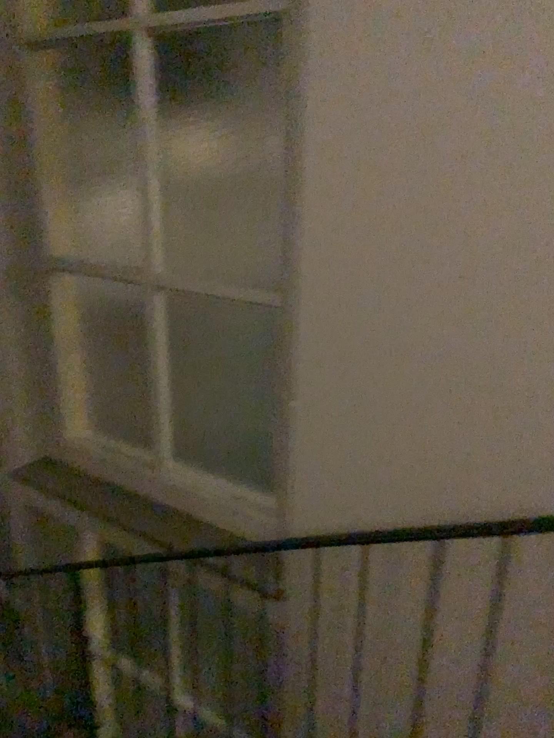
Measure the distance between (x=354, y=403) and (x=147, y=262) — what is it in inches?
43.2

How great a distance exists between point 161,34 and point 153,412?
4.67 feet

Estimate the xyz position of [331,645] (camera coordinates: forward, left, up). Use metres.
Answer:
(2.03, -0.18, -0.94)

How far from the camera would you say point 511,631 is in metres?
1.65

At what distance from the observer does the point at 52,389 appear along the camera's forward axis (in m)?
2.93

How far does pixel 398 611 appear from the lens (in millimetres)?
1834

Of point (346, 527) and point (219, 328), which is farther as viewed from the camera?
point (219, 328)

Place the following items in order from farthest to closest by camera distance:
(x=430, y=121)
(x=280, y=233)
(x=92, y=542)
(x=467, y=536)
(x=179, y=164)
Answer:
1. (x=92, y=542)
2. (x=179, y=164)
3. (x=280, y=233)
4. (x=467, y=536)
5. (x=430, y=121)

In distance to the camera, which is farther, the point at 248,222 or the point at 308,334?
the point at 248,222

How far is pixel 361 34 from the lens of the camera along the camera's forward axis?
4.82ft

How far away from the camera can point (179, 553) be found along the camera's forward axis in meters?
2.37

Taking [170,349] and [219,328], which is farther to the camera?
[170,349]

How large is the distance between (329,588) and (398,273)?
3.44 feet

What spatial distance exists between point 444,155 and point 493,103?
0.15 metres

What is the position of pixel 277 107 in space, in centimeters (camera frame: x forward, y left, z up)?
(190, 0, 78)

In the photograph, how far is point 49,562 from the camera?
320 cm

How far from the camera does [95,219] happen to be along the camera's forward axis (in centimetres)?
263

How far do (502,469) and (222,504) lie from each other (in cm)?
127

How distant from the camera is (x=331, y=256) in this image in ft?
5.45

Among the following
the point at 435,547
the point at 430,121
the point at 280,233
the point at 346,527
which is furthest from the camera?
the point at 280,233

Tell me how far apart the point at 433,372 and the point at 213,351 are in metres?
0.98

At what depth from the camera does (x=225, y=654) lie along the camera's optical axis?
2.65 metres

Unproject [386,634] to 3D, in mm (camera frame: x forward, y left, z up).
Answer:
(1881, -339, -836)
